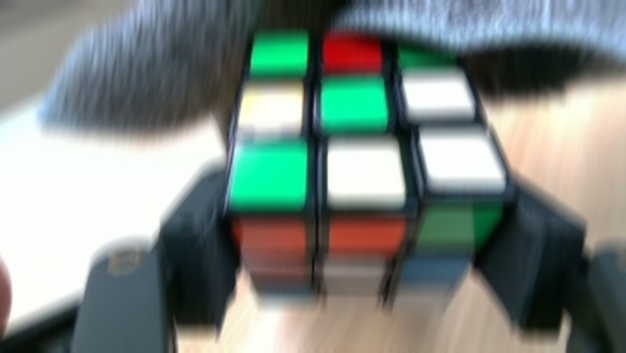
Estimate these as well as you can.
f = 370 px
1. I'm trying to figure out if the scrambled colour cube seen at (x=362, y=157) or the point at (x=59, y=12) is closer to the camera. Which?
The scrambled colour cube seen at (x=362, y=157) is nearer the lens.
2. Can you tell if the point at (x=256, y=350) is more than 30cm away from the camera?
no
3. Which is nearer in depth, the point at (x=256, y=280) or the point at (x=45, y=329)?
The nearer one is the point at (x=45, y=329).
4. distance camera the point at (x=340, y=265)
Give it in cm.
9.2cm or so.
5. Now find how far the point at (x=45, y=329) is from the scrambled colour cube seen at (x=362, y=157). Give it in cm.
About 6.9cm, straight-line.
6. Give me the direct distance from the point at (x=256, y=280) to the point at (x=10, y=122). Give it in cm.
My estimate is 161.3cm.
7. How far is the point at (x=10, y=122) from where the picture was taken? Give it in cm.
It's about 130.6cm away.
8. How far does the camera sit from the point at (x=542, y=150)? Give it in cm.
Close to 26.5cm.
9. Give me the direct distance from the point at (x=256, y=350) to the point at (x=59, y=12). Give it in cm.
~161.7cm
